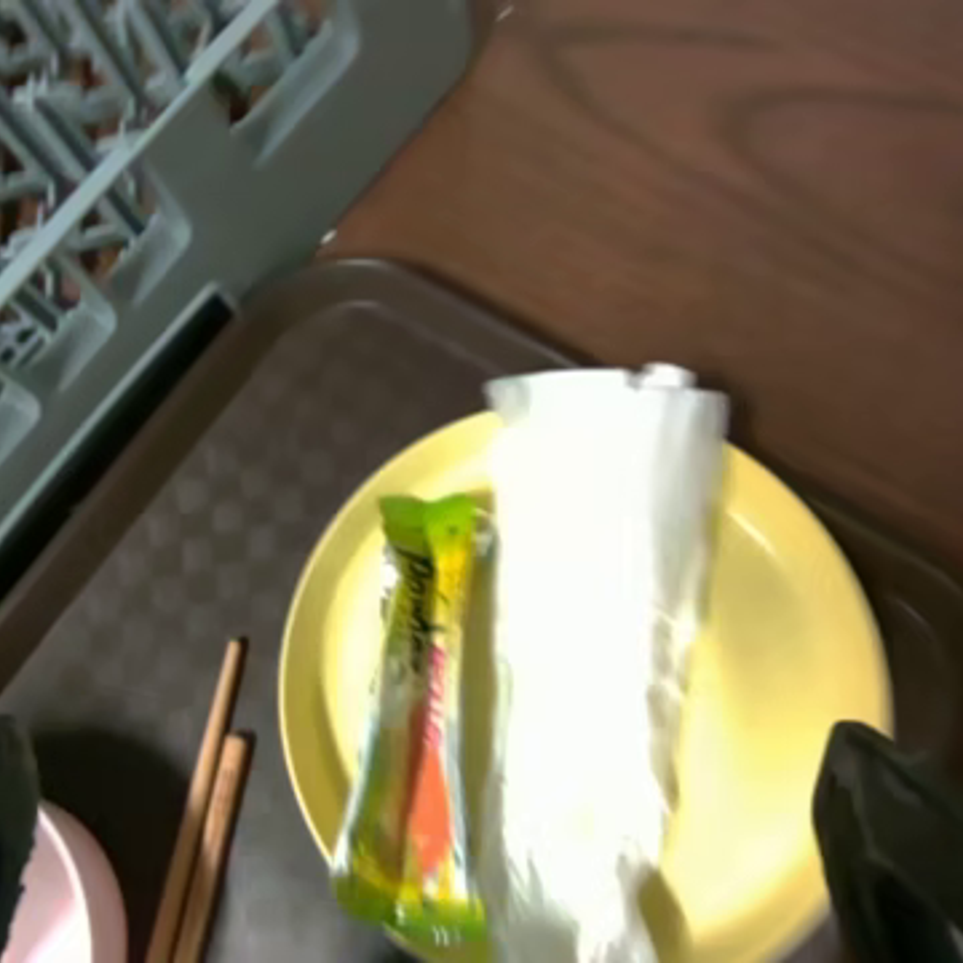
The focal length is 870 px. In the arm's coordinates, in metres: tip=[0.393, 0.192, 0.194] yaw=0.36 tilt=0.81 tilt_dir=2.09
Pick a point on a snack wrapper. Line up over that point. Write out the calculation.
Snack wrapper: at (402, 851)
Where the gripper would land: (518, 804)
Gap right in the picture ~ -0.034 m
Gap up in the picture ~ -0.014 m
Picture right, in the arm's axes = (cos(yaw), sin(yaw)) = (cos(0.36), sin(0.36)) = (0.936, 0.352)
Picture up, in the arm's axes = (-sin(yaw), cos(yaw)) = (-0.352, 0.936)
Move = gap right * picture right + gap up * picture up = -0.034 * (0.936, 0.352) + (-0.014) * (-0.352, 0.936) = (-0.027, -0.025) m
Target = tip + move = (0.393, 0.192) + (-0.027, -0.025) = (0.366, 0.167) m
Length of the move = sqrt((-0.027)**2 + (-0.025)**2) = 0.037 m
Lined up already (within 0.02 m)? 0.037 >= 0.02, so no
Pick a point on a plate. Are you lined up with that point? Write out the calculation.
Plate: at (787, 659)
Where the gripper would land: (518, 804)
Gap right in the picture ~ 0.086 m
Gap up in the picture ~ 0.042 m
Picture right, in the arm's axes = (cos(yaw), sin(yaw)) = (cos(0.36), sin(0.36)) = (0.936, 0.352)
Picture up, in the arm's axes = (-sin(yaw), cos(yaw)) = (-0.352, 0.936)
Move = gap right * picture right + gap up * picture up = 0.086 * (0.936, 0.352) + 0.042 * (-0.352, 0.936) = (0.066, 0.070) m
Target = tip + move = (0.393, 0.192) + (0.066, 0.070) = (0.459, 0.262) m
Length of the move = sqrt(0.066**2 + 0.070**2) = 0.096 m
Lined up (within 0.02 m)? 0.096 >= 0.02, so no
